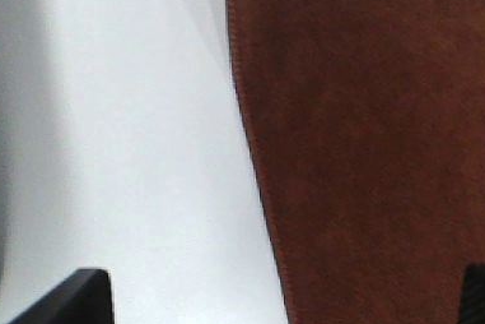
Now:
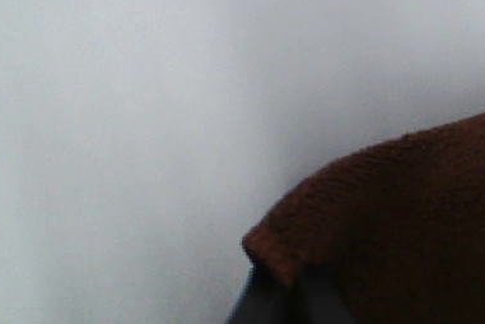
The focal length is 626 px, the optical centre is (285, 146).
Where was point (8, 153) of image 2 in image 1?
out of view
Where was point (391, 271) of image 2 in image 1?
out of view
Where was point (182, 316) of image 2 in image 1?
out of view
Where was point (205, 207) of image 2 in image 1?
out of view
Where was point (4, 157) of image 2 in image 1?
out of view
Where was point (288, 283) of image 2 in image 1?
on the gripper
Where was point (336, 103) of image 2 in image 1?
out of view
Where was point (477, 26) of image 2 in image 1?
out of view
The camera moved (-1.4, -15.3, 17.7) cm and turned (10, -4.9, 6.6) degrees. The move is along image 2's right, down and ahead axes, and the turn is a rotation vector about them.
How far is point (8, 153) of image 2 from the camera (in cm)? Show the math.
In image 1: out of view, so can't triangulate
Estimated depth ≈ 20.0 cm
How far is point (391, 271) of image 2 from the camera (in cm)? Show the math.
In image 1: out of view, so can't triangulate
Estimated depth ≈ 15.8 cm
